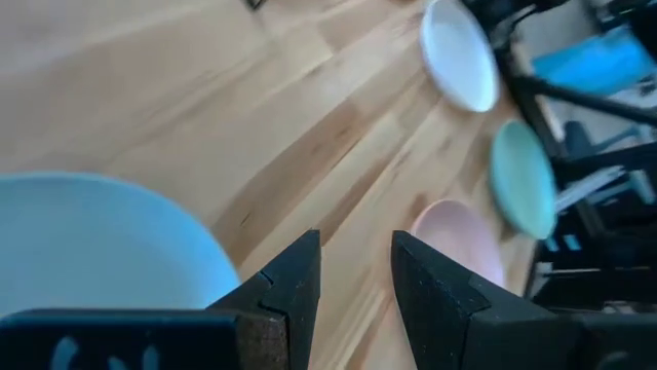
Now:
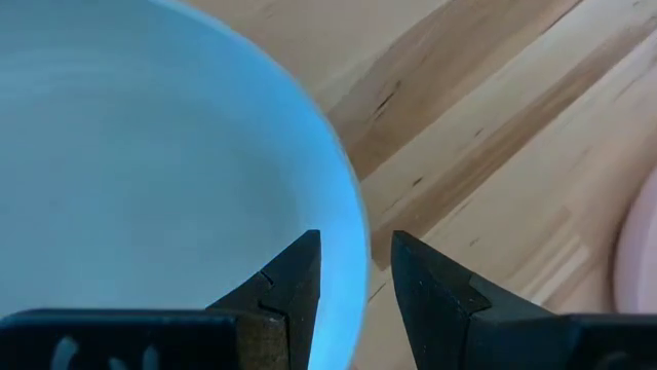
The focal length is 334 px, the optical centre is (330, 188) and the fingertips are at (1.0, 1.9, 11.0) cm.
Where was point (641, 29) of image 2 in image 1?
[384, 161]
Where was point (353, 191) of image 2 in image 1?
[234, 274]
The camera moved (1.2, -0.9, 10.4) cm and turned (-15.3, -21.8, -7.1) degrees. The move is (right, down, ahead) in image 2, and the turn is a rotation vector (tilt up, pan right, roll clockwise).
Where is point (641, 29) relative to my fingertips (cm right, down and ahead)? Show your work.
Match in image 1: (384, 161)
Lens distortion: small
Corrected for the turn = (384, 161) rotated by (15.3, 21.8, 7.1) degrees = (550, 72)
Disparity in x = 550 - 641 = -91 px
Pixels from centre = 550 - 330 = 220 px
Depth = (focal length * move right - pixels from centre * move ahead) / disparity = (334 * 1.2 - 220 * 10.4) / (-91) = (400.8 - 2288) / (-91) = -1887.2 / (-91) = 20.7 cm
Right of the camera ~ 19.5 cm
Down from the camera ~ -10.0 cm
From the fingertips = (right, down, depth) - fingertips = (19.5, -10.0, 20.7) - (1.0, 1.9, 11.0) = (18.5, -11.9, 9.7) cm
Would the fingertips close on that exact spot? no
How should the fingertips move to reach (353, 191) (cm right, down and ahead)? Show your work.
Match in image 1: (234, 274)
Lens distortion: small
Corrected for the turn = (234, 274) rotated by (15.3, 21.8, 7.1) degrees = (361, 177)
Disparity in y = 177 - 191 = -14 px
Pixels from centre = 177 - 188 = -11 px
Depth = (focal length * move down - pixels from centre * move ahead) / disparity = (334 * (-0.9) - (-11) * 10.4) / (-14) = (-300.6 - (-114.4)) / (-14) = -186.2 / (-14) = 13.3 cm
Right of the camera = (x - centre x) * depth / focal length = (353 - 330) * 13.3 / 334 = 0.9 cm
Down from the camera = (y - centre y) * depth / focal length = (191 - 188) * 13.3 / 334 = 0.1 cm
From the fingertips = (right, down, depth) - fingertips = (0.9, 0.1, 13.3) - (1.0, 1.9, 11.0) = (-0.1, -1.8, 2.3) cm
Would the fingertips close on that exact spot? no
